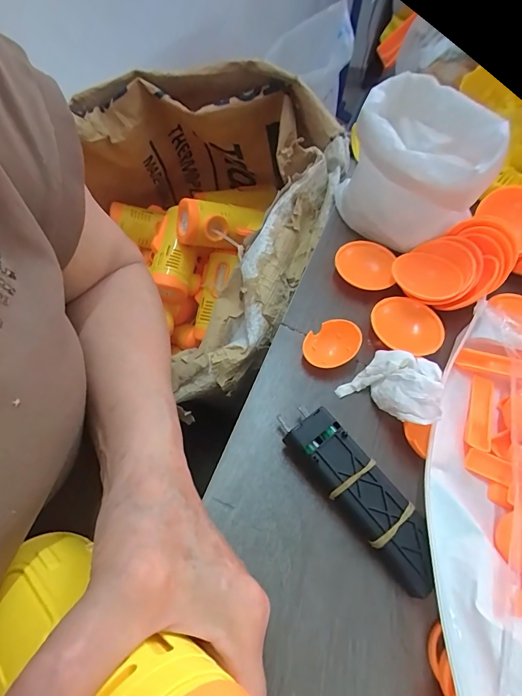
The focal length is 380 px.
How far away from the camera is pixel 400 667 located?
7.51 inches

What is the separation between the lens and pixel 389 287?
31.0 cm

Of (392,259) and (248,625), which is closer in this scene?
(248,625)

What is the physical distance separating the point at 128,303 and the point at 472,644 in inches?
10.49

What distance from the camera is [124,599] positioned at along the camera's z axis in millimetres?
116

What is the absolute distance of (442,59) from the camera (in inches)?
17.47

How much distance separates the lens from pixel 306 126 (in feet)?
1.508

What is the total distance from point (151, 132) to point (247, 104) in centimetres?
14.4

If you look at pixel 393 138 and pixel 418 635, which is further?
pixel 393 138

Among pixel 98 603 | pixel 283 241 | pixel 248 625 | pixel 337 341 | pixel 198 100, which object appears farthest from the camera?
pixel 198 100

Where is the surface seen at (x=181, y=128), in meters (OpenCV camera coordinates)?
(-0.113, -0.313, 0.536)

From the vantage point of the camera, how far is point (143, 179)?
1.878 ft

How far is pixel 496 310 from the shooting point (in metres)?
0.298

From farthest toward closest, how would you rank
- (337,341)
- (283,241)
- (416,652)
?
(283,241) → (337,341) → (416,652)

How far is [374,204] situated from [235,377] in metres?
0.196

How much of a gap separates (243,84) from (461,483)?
1.630ft

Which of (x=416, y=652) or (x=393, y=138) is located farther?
(x=393, y=138)

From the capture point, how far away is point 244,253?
1.182ft

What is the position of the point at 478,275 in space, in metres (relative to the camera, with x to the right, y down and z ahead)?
(0.170, -0.056, 0.294)

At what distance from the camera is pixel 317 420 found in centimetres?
23.4

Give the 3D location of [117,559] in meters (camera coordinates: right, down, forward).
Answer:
(-0.047, 0.070, 0.124)

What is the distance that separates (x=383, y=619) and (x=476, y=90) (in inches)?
19.51

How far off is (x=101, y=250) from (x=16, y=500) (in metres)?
0.168
